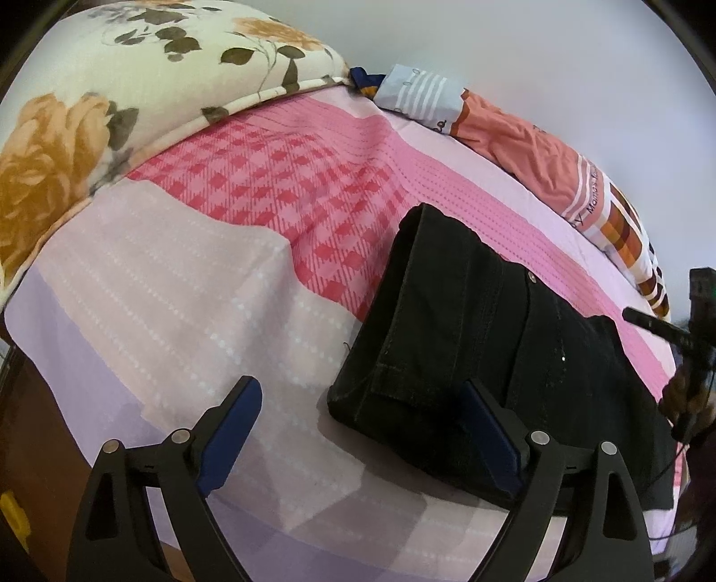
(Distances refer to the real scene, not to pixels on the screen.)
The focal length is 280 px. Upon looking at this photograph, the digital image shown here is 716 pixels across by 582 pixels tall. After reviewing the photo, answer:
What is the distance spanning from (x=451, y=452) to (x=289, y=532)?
0.09 meters

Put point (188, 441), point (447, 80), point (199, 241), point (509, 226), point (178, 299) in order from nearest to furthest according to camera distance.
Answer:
point (188, 441)
point (178, 299)
point (199, 241)
point (509, 226)
point (447, 80)

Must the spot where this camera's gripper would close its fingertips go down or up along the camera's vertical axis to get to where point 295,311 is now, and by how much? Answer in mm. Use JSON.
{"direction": "up", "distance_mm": 29}

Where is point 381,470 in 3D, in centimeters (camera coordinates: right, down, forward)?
(1.1, 8.8, 12.5)

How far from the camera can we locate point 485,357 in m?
0.14

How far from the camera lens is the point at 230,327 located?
0.12 metres

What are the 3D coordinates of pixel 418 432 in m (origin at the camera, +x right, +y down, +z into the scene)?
(0.026, 0.058, 0.111)

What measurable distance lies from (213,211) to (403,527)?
24.5 centimetres

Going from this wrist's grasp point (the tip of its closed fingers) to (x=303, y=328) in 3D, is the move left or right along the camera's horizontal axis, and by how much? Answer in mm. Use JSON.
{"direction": "left", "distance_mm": 32}

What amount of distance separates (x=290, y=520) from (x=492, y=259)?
19.8 cm

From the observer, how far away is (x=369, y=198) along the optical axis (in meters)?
0.22

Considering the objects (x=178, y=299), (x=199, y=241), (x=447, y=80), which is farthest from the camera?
(x=447, y=80)

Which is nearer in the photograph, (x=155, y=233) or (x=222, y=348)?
(x=222, y=348)

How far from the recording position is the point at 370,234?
20.3 centimetres

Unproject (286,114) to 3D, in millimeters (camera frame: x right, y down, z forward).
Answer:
(-98, -252, 297)

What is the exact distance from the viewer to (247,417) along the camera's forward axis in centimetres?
9.3

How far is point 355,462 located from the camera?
125 millimetres

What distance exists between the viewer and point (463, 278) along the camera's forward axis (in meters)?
0.15

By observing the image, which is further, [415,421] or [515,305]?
[515,305]

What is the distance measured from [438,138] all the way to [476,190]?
0.503ft

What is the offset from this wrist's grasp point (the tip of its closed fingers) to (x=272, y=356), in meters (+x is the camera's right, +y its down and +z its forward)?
(-0.045, -0.007, 0.006)

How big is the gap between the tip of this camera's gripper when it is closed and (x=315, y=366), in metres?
0.03

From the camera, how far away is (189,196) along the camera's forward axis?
183 mm

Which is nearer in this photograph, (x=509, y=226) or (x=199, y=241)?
(x=199, y=241)

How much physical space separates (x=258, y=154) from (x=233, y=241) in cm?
10.8

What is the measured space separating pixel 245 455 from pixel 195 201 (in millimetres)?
188

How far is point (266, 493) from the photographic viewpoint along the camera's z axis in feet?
0.34
